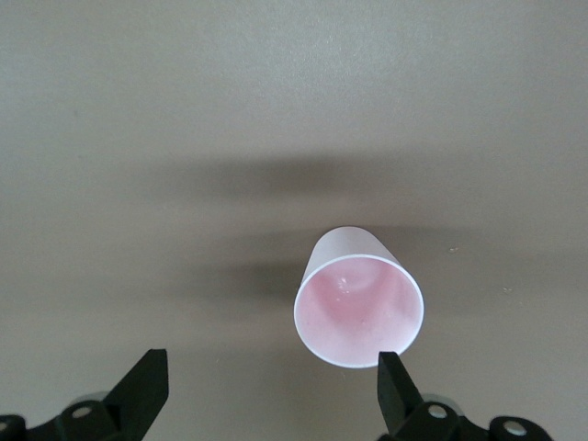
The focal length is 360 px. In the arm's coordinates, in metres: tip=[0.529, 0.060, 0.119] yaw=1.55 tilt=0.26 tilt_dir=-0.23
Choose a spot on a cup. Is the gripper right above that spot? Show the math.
Cup: at (359, 299)
Going straight down, the gripper lands at: (292, 248)
Offset right in the image: about 0.053 m
Offset up in the image: about -0.033 m
Image right, in the arm's axes = (cos(yaw), sin(yaw)) = (cos(1.55), sin(1.55)) = (0.021, 1.000)
Image up, in the arm's axes = (-sin(yaw), cos(yaw)) = (-1.000, 0.021)
Move = offset right * image right + offset up * image up = 0.053 * (0.021, 1.000) + (-0.033) * (-1.000, 0.021) = (0.034, 0.052) m
New position = tip + move = (0.529, 0.060) + (0.034, 0.052) = (0.563, 0.112) m
Distance to move = sqrt(0.034^2 + 0.052^2) = 0.062 m
Lined up (within 0.02 m)? 0.062 >= 0.02, so no
